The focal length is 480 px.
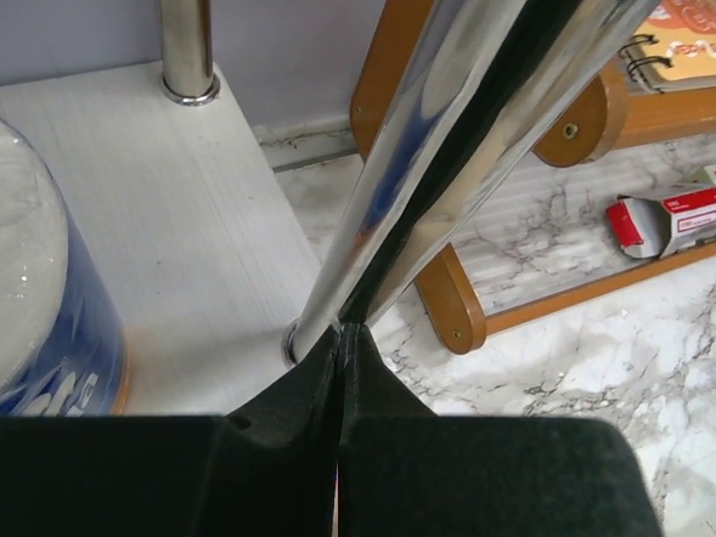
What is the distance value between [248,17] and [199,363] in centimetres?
17.2

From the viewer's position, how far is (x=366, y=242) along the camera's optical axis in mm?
112

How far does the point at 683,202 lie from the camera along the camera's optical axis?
1.140 feet

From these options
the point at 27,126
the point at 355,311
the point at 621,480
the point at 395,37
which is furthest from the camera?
the point at 395,37

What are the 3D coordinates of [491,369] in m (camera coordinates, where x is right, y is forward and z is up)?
(0.086, 0.303, -0.065)

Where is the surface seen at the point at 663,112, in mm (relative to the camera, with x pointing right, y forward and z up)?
(119, 182, 61)

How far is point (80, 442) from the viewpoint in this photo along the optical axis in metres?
0.033

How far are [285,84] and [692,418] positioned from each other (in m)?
0.359

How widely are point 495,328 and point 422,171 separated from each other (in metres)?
0.207

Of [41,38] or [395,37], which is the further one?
[395,37]

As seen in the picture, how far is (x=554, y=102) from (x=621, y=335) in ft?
1.035

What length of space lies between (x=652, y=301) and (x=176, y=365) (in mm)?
341

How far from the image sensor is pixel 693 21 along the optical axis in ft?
0.683

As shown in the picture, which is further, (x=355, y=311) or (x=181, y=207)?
(x=181, y=207)

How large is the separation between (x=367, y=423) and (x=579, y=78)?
6.7 centimetres

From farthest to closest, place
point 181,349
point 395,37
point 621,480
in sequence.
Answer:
1. point 395,37
2. point 181,349
3. point 621,480

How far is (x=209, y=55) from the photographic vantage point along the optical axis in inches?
8.85

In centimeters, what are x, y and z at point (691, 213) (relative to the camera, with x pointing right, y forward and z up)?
(24.6, 34.4, 4.1)

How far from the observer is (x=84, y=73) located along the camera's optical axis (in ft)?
0.778

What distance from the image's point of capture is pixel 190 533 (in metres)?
0.030

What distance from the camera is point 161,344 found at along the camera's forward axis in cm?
19.8

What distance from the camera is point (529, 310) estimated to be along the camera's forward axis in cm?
29.0

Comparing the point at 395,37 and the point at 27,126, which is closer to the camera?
the point at 27,126
